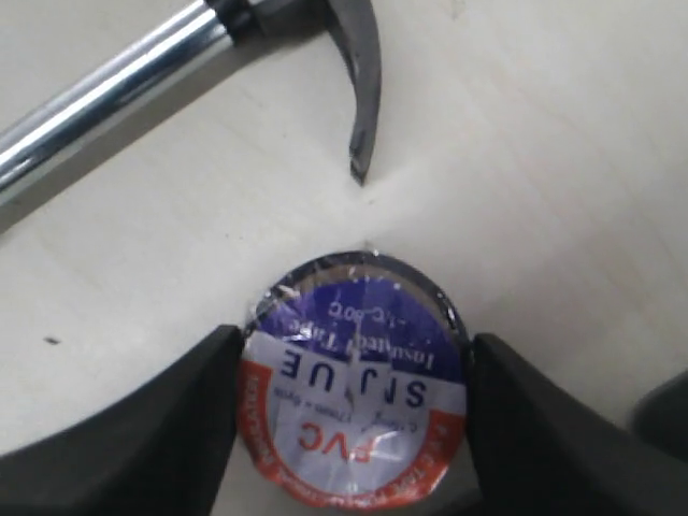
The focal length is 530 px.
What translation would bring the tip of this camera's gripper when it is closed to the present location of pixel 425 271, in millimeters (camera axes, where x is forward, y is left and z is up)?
(16, -20, 25)

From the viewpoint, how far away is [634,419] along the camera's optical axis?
13.1 cm

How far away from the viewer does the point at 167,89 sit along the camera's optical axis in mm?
140

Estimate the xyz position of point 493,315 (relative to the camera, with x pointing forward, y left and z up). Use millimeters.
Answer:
(135, -39, -20)

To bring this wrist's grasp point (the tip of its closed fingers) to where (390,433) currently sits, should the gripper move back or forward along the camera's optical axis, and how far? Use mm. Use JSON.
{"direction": "back", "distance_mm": 45}

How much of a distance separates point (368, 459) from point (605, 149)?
0.10 m

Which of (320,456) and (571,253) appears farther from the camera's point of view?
(571,253)

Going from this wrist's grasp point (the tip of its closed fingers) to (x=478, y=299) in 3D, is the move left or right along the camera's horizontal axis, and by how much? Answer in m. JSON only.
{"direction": "right", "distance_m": 0.033}

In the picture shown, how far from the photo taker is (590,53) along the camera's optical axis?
0.464 ft

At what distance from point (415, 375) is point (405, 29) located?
0.09m

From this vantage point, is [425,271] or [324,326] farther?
[425,271]

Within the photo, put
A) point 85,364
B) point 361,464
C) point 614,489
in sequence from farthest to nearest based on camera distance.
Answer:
point 85,364 > point 361,464 > point 614,489

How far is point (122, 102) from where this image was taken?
0.451 feet

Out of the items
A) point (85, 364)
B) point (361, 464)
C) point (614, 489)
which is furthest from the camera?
point (85, 364)

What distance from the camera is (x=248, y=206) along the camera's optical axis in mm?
138

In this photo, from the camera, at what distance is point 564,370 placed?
0.440 ft

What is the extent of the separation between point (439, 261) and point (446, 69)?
51mm

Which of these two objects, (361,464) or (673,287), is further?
(673,287)

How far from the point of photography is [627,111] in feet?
0.46

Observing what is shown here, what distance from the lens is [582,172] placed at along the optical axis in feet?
0.46

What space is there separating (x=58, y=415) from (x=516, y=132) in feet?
0.45

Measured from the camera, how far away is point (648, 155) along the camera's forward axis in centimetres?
13.9

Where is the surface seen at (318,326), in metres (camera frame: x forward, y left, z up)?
(0.110, 0.005, -0.019)

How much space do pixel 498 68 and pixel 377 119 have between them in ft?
0.12

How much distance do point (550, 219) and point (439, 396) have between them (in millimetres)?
58

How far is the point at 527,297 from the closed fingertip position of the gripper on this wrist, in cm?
5.2

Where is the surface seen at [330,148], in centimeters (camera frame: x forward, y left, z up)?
(13.9, 0.3, 2.3)
